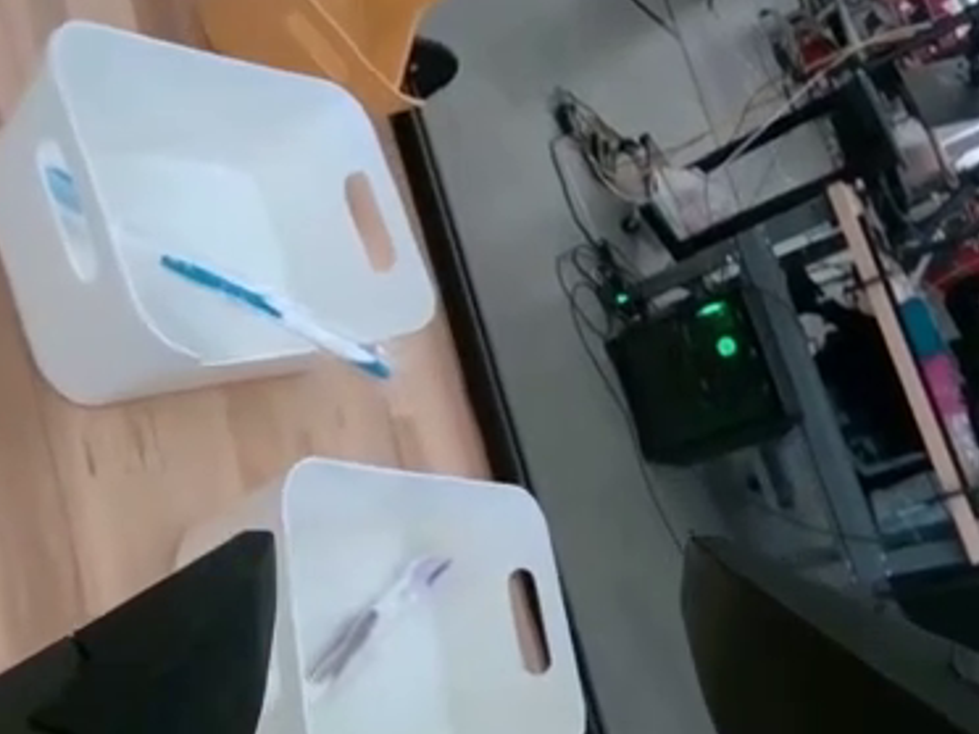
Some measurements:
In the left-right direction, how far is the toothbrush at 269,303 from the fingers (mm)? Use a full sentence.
Taken left-right from the claw, the toothbrush at 269,303 is located 73 mm to the left.
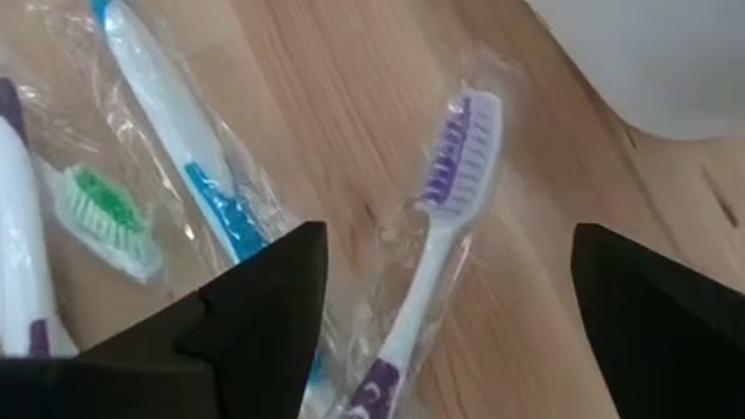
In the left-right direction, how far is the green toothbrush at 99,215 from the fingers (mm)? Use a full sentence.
Taken left-right from the claw, the green toothbrush at 99,215 is located 82 mm to the left.
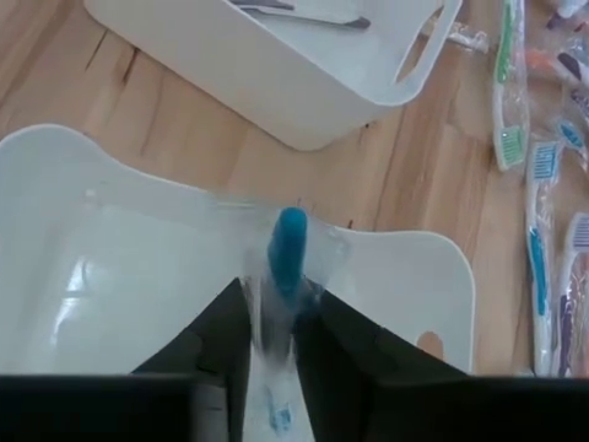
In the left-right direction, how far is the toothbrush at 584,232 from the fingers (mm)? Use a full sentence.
Taken left-right from the claw, the toothbrush at 584,232 is located 241 mm to the right.
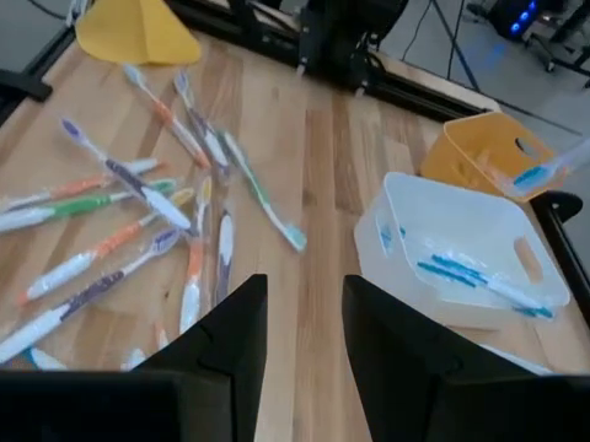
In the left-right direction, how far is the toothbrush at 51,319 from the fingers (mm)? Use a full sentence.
Taken left-right from the claw, the toothbrush at 51,319 is located 171 mm to the left.
